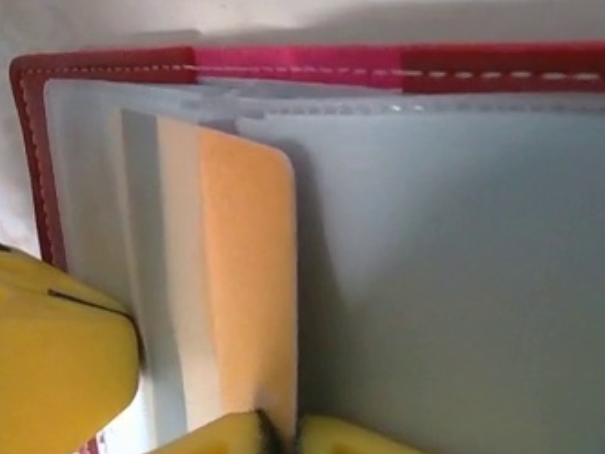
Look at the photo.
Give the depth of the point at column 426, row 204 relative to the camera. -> 75 mm.
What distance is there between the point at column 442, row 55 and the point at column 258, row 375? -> 49 mm.
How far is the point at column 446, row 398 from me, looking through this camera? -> 79 mm.
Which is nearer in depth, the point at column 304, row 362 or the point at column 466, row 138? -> The point at column 466, row 138.
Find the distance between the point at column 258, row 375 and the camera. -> 97 mm.
